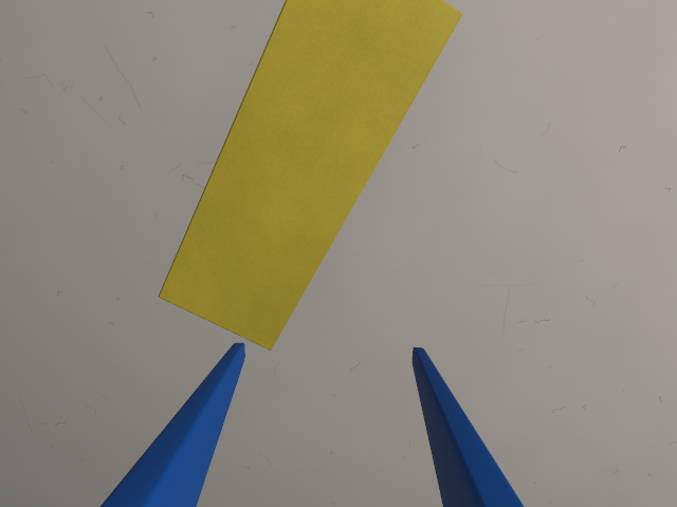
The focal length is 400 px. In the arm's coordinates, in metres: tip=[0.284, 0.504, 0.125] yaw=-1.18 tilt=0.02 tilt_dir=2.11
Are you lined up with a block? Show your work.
Block: at (302, 155)
Going straight down, the gripper lands at: (339, 242)
Error right in the image ≈ -0.015 m
Error up in the image ≈ 0.050 m
Image right, in the arm's axes = (cos(yaw), sin(yaw)) = (cos(-1.18), sin(-1.18)) = (0.381, -0.925)
Image up, in the arm's axes = (-sin(yaw), cos(yaw)) = (0.925, 0.381)
Move = error right × image right + error up × image up = -0.015 × (0.381, -0.925) + 0.050 × (0.925, 0.381) = (0.041, 0.033) m
Goal = tip + move = (0.284, 0.504) + (0.041, 0.033) = (0.325, 0.537) m
Length of the move = √(0.041² + 0.033²) = 0.053 m
Lined up (within 0.02 m)? 0.053 ≥ 0.02, so no
